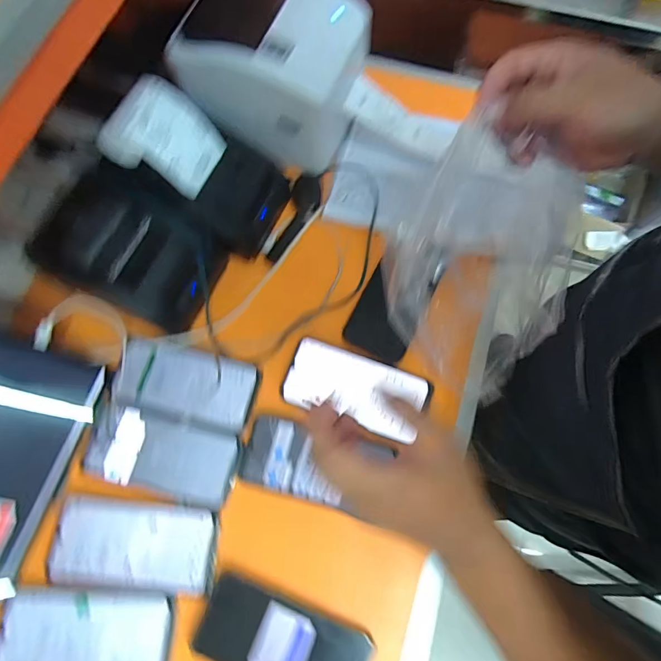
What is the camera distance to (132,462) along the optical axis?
454mm

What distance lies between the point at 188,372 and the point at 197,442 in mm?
82

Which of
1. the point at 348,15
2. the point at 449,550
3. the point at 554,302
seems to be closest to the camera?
the point at 449,550

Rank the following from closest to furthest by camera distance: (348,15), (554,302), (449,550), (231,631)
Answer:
(449,550), (554,302), (231,631), (348,15)

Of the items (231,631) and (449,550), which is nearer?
(449,550)

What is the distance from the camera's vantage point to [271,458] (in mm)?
457

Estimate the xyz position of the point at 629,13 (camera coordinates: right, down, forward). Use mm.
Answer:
(538, -571, 733)

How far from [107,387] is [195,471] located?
0.483 feet

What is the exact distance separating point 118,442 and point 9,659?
0.691 ft

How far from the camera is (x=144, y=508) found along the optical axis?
0.442 metres

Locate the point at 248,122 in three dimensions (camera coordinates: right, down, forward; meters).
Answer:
(-0.101, -0.257, 0.505)

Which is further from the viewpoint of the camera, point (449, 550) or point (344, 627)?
point (344, 627)

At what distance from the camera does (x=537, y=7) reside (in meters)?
0.751

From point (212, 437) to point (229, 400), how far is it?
4.5 cm

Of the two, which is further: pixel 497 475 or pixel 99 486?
pixel 497 475

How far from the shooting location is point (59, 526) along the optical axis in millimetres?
434

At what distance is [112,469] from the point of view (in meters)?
0.453

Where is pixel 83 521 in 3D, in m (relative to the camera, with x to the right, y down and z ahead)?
(-0.265, 0.205, 0.436)

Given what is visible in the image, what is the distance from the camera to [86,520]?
0.436 meters

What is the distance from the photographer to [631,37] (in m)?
0.745

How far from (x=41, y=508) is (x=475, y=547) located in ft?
1.434

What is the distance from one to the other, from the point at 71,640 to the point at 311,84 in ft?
2.147

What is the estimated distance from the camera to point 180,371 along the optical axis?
486 millimetres
